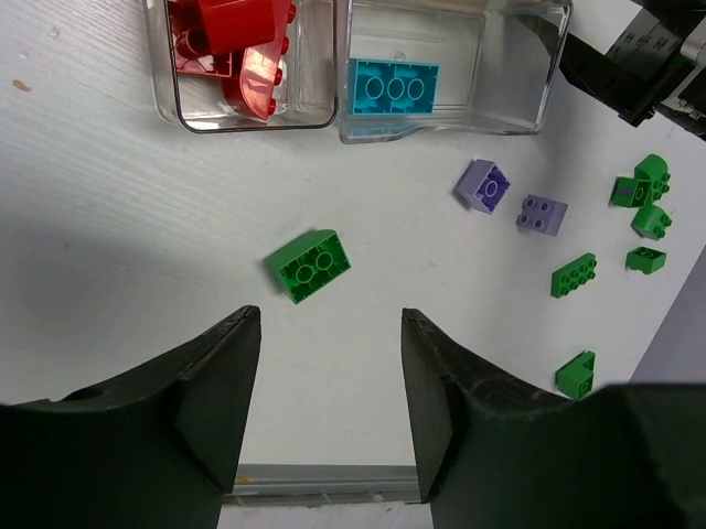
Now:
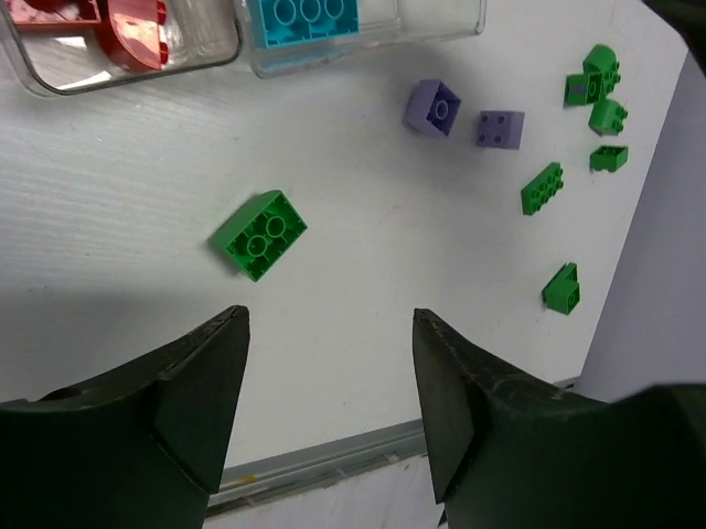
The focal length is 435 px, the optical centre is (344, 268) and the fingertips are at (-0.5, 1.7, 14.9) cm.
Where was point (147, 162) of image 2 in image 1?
[233, 186]
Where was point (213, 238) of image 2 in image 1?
[269, 259]
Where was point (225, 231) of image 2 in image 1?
[280, 256]
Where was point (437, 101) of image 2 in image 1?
[488, 181]
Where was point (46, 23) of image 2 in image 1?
[191, 71]
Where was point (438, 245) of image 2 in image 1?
[463, 306]
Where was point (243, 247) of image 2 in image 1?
[292, 272]
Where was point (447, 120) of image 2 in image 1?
[494, 198]
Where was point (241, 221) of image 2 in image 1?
[296, 250]
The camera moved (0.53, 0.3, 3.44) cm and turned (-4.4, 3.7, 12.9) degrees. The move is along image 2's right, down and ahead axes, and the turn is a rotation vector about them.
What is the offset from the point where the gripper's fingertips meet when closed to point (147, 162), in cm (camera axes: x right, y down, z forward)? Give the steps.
Same point in image 1: (233, 186)
Lens distortion: small
Without the rotation = (233, 186) rotated by (4.4, -3.7, -12.9) degrees = (181, 180)
Disparity in x = 181 - 147 = 34 px
Pixels from centre = 181 - 344 = -163 px
Depth = (focal length × move right - pixels from centre × move ahead) / disparity = (435 × 0.53 - (-163) × 3.44) / 34 = (230.55 - (-560.72)) / 34 = 791.27 / 34 = 23.3 cm
Right of the camera = (x - centre x) × depth / focal length = (147 - 344) × 23.3 / 435 = -10.6 cm
Down from the camera = (y - centre y) × depth / focal length = (162 - 268) × 23.3 / 435 = -5.7 cm
From the fingertips = (right, down, depth) - fingertips = (-10.6, -5.7, 23.3) - (-0.5, 1.7, 14.9) = (-10.1, -7.4, 8.4) cm
Between the fingers? no
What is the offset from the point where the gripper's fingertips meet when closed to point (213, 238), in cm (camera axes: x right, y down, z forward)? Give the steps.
Same point in image 1: (269, 259)
Lens distortion: small
Without the rotation = (269, 259) rotated by (4.4, -3.7, -12.9) degrees = (236, 246)
Disparity in x = 236 - 213 = 23 px
Pixels from centre = 236 - 344 = -108 px
Depth = (focal length × move right - pixels from centre × move ahead) / disparity = (435 × 0.53 - (-108) × 3.44) / 23 = (230.55 - (-371.52)) / 23 = 602.07 / 23 = 26.2 cm
Right of the camera = (x - centre x) × depth / focal length = (213 - 344) × 26.2 / 435 = -7.9 cm
Down from the camera = (y - centre y) × depth / focal length = (238 - 268) × 26.2 / 435 = -1.8 cm
From the fingertips = (right, down, depth) - fingertips = (-7.9, -1.8, 26.2) - (-0.5, 1.7, 14.9) = (-7.4, -3.5, 11.3) cm
Between the fingers? no
